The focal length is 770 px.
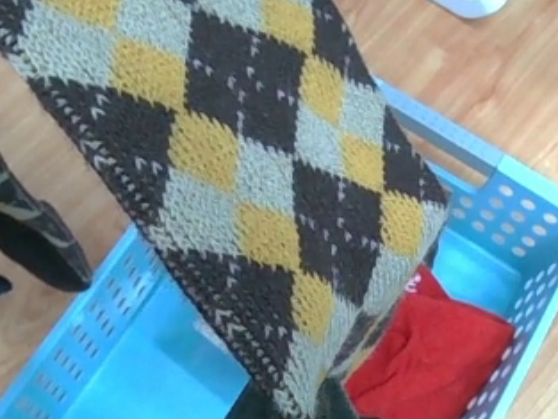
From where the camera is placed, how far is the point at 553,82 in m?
0.56

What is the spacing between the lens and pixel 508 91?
0.55 meters

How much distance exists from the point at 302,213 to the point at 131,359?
1.103 ft

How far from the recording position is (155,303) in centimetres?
46.5

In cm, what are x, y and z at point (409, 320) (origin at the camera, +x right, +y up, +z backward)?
(6.9, -5.9, -40.4)

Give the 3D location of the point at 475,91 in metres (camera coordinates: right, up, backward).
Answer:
(0.137, 0.081, -0.546)

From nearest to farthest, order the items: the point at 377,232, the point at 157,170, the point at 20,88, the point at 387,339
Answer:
the point at 157,170 → the point at 377,232 → the point at 387,339 → the point at 20,88

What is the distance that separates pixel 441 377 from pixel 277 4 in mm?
291

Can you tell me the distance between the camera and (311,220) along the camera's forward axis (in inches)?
5.52

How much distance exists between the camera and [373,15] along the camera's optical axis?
566 millimetres

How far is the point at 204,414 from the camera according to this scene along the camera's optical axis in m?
0.44

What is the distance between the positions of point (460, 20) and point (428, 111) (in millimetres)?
161

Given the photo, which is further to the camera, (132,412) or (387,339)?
(132,412)

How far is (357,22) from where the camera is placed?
563 millimetres

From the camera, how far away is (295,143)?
0.14 metres

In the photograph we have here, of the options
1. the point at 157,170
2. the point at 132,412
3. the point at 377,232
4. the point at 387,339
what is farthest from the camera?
the point at 132,412

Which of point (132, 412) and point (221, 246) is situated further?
point (132, 412)

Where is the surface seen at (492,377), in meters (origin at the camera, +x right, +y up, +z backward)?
(0.114, -0.089, -0.400)

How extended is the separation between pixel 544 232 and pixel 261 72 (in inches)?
13.45

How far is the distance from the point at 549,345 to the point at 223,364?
0.21 m

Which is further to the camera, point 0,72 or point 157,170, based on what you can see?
point 0,72

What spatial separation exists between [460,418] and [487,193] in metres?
0.13

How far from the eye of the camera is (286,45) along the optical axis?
15.0 cm
